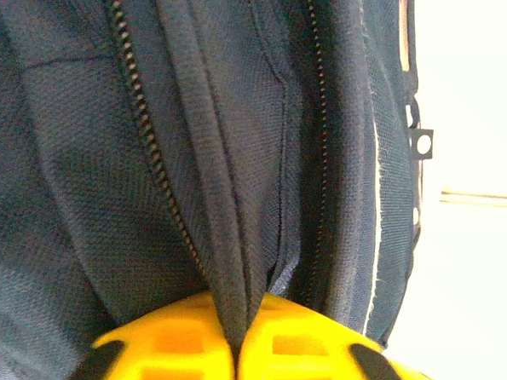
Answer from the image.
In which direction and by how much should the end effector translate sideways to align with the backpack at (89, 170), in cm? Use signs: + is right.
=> -3.3
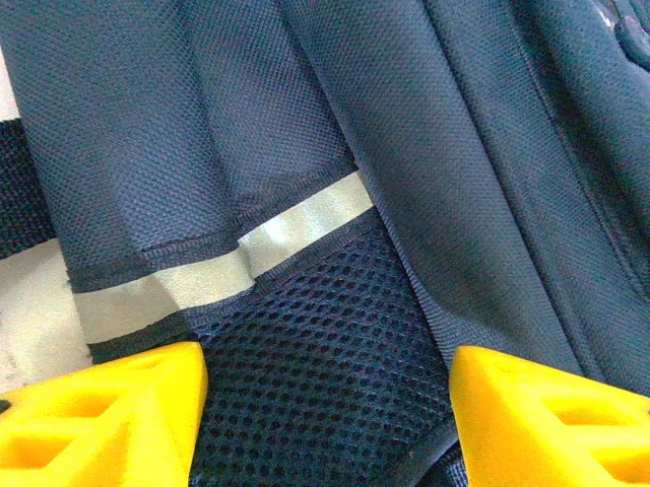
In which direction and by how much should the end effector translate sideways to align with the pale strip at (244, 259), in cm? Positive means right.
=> -2.2
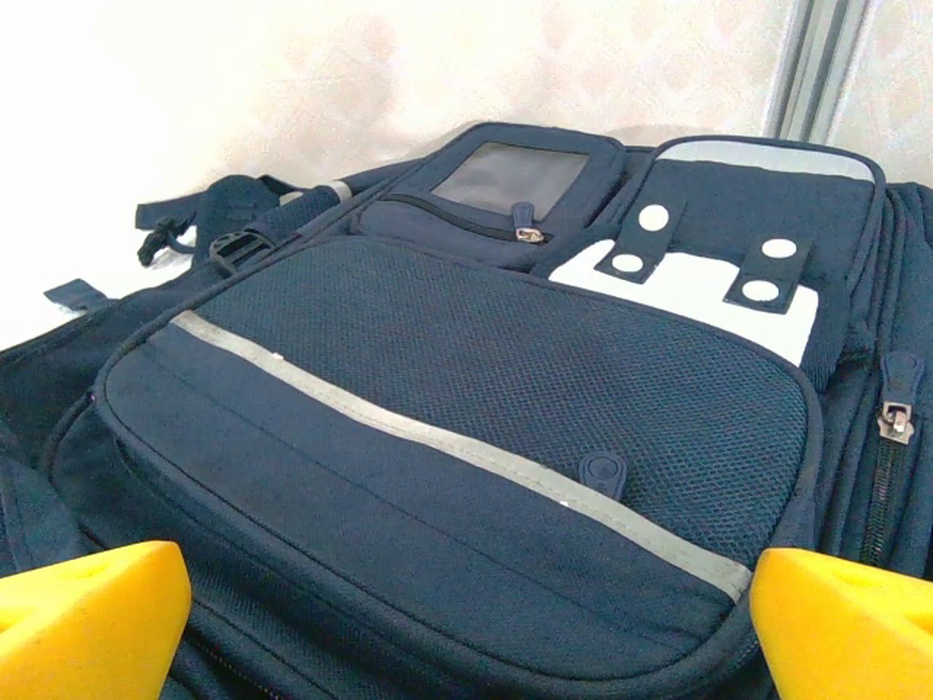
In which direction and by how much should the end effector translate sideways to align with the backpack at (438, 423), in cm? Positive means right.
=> -1.1
